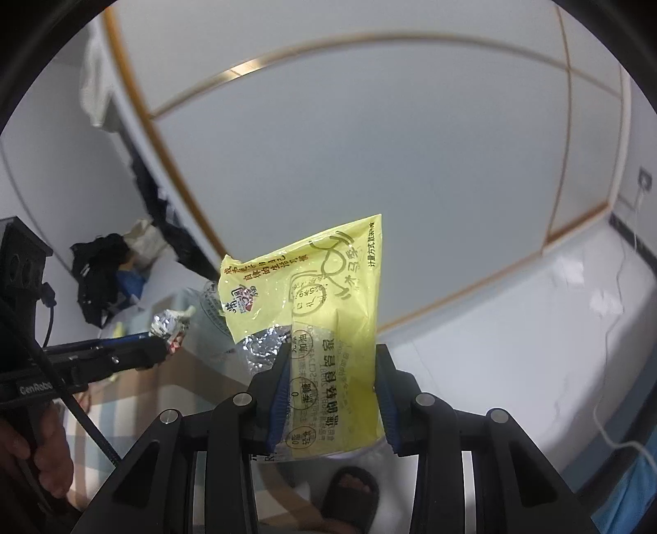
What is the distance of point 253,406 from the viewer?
72mm

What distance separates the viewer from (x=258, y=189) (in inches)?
11.42

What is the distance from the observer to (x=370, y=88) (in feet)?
0.763

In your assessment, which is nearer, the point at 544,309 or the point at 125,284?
the point at 544,309

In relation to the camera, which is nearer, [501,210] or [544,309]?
[501,210]

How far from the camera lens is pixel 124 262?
3.656 feet

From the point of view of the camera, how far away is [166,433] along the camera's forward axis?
5.3 centimetres

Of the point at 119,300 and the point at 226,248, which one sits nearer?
the point at 226,248

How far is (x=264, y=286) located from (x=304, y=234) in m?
0.234

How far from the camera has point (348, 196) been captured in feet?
1.097

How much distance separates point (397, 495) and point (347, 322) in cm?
57.4

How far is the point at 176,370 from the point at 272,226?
0.781 feet

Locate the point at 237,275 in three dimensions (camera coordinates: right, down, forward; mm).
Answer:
(-56, -5, 137)

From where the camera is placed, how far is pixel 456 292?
22.94 inches

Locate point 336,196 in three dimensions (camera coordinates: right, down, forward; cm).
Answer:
(0.2, -11.9, 32.8)

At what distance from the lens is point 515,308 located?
63.3 cm

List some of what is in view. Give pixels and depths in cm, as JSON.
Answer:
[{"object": "yellow snack bag", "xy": [311, 296], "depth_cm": 12.4}, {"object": "black slipper", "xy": [349, 489], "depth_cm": 41.9}]

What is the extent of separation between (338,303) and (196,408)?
26.7cm
